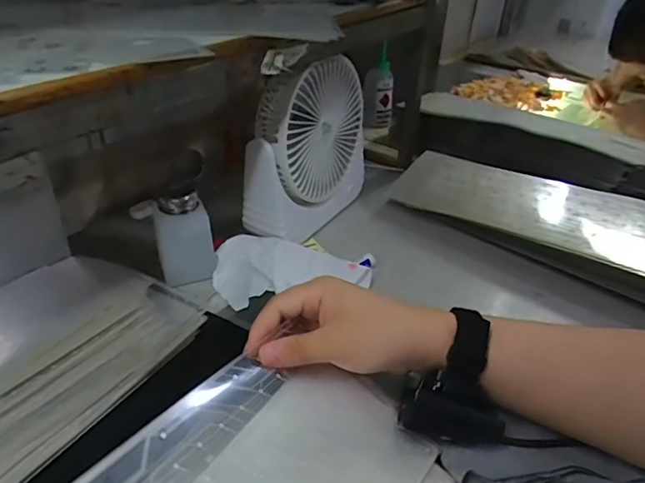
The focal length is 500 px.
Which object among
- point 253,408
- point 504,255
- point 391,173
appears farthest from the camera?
point 391,173

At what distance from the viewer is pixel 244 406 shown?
0.347 meters

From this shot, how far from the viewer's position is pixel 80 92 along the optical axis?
287mm

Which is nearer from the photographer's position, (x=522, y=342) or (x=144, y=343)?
(x=522, y=342)

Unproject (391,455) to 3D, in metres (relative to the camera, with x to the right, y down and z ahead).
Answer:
(0.048, 0.151, 0.350)

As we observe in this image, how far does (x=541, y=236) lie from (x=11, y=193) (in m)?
0.533

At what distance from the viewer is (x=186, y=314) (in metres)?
0.473

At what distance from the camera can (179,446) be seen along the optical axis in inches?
12.31

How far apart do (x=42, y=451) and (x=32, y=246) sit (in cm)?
20.9

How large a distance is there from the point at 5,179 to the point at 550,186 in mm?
595

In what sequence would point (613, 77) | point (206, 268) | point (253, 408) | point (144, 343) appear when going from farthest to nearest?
point (613, 77), point (206, 268), point (144, 343), point (253, 408)

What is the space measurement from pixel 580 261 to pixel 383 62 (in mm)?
525

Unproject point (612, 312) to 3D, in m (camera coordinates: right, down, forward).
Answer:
(0.302, 0.074, 0.518)

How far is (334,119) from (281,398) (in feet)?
1.099

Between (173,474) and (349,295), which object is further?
(349,295)

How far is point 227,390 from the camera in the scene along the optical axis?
347 millimetres

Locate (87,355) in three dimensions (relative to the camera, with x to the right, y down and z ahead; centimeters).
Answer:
(-19.0, 9.2, 40.3)

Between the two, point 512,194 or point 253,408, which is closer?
point 253,408

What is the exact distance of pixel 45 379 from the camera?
1.242 feet

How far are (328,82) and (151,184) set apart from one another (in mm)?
306

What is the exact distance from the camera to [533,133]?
0.743 metres

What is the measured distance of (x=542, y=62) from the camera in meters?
1.544

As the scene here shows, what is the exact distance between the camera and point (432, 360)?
365 millimetres
